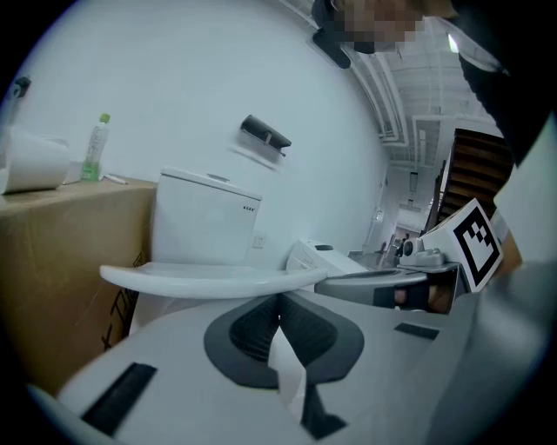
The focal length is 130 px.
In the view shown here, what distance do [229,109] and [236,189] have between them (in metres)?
0.49

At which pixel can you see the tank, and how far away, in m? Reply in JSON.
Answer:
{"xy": [204, 218], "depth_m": 0.394}

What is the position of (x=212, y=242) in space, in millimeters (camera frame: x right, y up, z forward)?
(-223, -66, 425)

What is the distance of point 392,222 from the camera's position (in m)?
3.72

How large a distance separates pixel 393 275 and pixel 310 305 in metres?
0.09

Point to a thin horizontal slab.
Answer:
(210, 279)

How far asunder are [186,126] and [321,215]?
1170mm

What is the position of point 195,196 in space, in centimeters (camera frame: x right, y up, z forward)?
(-25.2, 8.1, 36.3)

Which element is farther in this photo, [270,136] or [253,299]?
[270,136]

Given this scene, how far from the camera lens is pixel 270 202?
2.708 ft

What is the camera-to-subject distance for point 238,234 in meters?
0.47

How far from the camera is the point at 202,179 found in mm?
363

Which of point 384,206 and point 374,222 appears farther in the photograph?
point 384,206

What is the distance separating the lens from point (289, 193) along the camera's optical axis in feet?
2.94

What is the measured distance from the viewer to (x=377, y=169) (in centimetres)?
192.4

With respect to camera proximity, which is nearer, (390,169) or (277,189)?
(277,189)

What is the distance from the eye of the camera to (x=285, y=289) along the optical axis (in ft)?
0.32

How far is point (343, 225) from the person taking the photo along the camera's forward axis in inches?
59.74

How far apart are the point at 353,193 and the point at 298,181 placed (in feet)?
3.26
